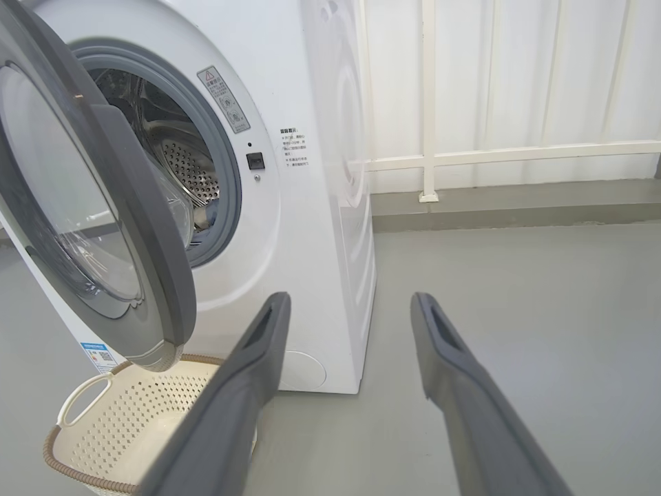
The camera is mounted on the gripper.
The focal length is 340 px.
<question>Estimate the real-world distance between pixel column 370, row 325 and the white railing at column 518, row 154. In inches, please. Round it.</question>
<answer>25 inches</answer>
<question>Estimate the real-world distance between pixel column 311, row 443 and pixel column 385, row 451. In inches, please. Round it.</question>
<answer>5 inches</answer>
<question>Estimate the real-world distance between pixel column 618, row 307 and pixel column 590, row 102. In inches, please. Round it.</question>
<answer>23 inches</answer>
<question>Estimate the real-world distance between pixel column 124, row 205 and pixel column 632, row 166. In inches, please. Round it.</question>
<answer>50 inches</answer>
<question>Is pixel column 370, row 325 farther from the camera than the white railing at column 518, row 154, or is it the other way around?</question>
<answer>the white railing at column 518, row 154</answer>
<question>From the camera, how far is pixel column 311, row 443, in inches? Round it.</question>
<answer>21 inches</answer>
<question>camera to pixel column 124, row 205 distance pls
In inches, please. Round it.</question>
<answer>10 inches</answer>
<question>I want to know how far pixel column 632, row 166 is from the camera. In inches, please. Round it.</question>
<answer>37 inches</answer>
